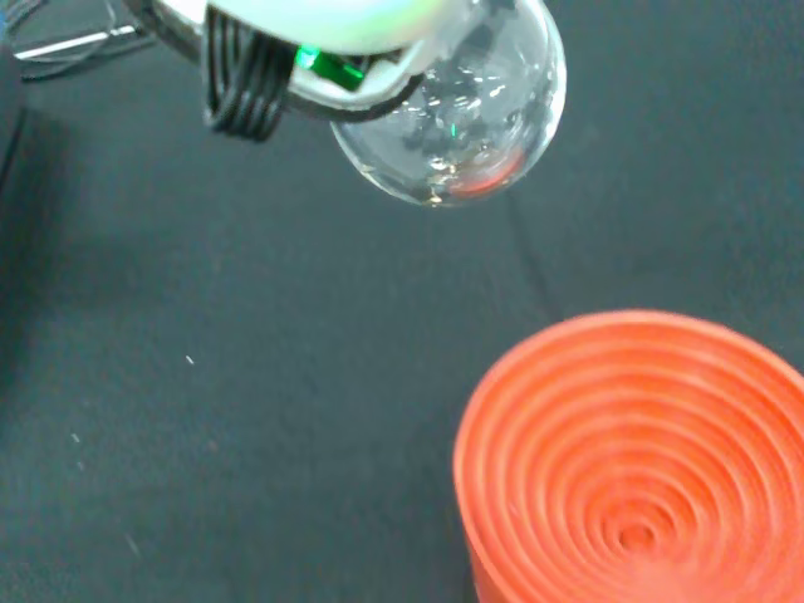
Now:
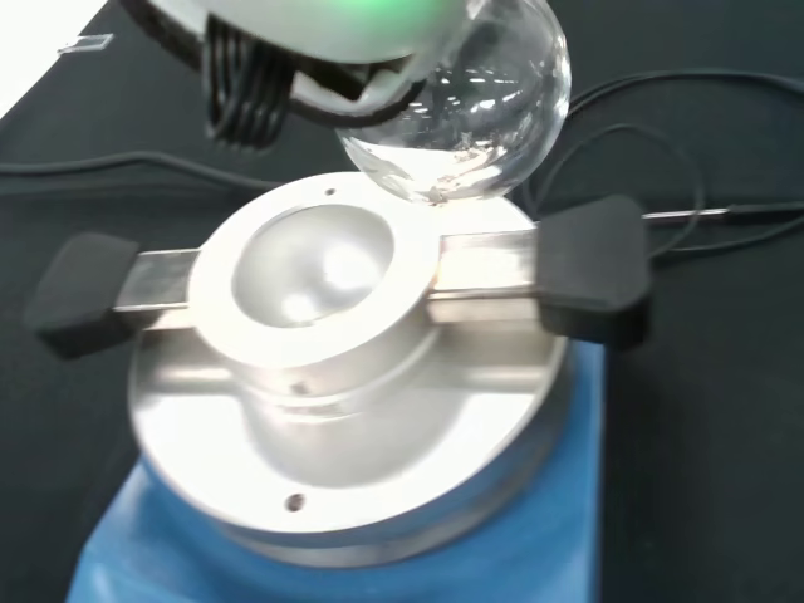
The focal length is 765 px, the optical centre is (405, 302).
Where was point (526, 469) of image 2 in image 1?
out of view
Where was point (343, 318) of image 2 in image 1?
out of view
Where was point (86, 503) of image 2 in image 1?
out of view
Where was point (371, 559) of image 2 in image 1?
out of view
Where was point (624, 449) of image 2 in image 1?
[39, 160]
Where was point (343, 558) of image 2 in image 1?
out of view
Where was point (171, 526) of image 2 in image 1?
out of view
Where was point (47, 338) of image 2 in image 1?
out of view
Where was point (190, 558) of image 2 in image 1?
out of view
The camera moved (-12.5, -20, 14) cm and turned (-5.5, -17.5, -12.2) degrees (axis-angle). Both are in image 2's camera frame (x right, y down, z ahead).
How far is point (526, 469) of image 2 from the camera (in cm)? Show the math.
In image 1: out of view, so can't triangulate
Estimated depth ≈ 22.3 cm
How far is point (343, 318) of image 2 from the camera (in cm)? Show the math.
In image 1: out of view, so can't triangulate
Estimated depth ≈ 21.2 cm
